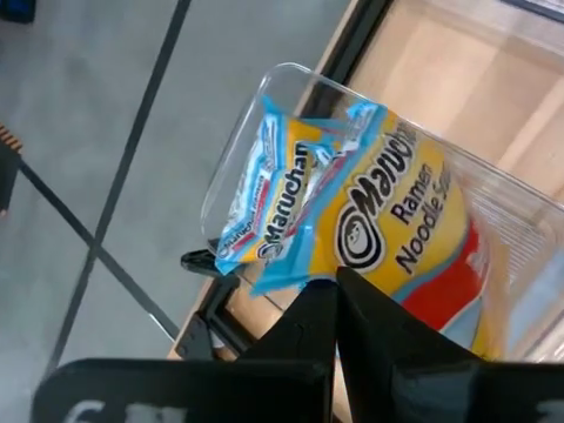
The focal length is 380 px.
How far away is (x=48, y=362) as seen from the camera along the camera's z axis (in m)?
2.123

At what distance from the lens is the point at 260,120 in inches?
10.85

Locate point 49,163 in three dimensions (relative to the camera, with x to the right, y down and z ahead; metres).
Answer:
(-1.230, -0.252, 2.056)

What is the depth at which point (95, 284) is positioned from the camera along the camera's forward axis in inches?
73.85

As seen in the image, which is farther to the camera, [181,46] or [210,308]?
[181,46]

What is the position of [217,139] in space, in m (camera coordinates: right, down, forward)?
(-0.240, -0.272, 1.448)

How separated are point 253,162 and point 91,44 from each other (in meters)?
1.956

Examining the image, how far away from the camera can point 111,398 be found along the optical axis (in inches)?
1.43

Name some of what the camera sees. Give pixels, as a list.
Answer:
- blue packet (389, 223)

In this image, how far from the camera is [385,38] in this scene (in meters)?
0.327

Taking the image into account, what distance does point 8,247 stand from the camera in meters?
2.317

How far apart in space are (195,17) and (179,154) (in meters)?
0.540

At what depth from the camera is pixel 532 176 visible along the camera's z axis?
273mm

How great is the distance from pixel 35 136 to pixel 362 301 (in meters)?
2.490

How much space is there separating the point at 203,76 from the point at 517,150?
138.1 centimetres

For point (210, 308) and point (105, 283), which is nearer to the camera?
point (210, 308)

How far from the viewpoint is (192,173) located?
59.85 inches

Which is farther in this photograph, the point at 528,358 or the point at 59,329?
the point at 59,329
